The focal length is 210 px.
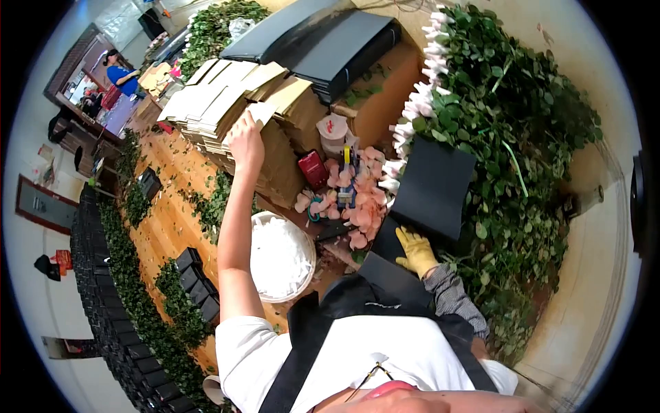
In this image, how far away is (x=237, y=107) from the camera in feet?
1.680

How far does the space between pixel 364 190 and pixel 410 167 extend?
0.658 ft

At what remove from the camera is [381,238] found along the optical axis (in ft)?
2.210

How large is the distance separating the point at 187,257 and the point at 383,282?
1.807 metres

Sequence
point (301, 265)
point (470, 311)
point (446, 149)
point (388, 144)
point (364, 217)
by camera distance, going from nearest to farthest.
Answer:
point (470, 311) → point (446, 149) → point (364, 217) → point (388, 144) → point (301, 265)

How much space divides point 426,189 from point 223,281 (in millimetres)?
567

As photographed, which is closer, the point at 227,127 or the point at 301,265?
the point at 227,127

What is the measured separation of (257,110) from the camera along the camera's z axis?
1.635 ft

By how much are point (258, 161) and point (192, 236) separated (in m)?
1.938

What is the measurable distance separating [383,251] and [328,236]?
0.199 meters

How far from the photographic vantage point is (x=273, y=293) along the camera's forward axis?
1.183 m

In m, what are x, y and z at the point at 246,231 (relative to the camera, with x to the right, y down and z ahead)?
(-0.169, 0.057, 0.423)

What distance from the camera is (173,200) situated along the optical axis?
6.656 ft

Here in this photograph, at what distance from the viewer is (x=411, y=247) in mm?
565

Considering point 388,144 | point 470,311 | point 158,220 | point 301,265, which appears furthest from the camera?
point 158,220

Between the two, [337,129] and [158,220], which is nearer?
[337,129]

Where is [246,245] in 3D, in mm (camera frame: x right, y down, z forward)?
(-170, 87, 426)

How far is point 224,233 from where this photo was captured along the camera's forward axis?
0.405 m

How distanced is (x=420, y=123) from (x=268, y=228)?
107.9 centimetres

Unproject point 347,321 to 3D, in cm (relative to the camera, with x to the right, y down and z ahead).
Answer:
(3.1, 16.5, 26.5)

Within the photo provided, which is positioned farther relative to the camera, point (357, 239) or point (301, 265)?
point (301, 265)

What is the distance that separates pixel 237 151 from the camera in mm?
418

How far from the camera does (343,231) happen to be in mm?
726
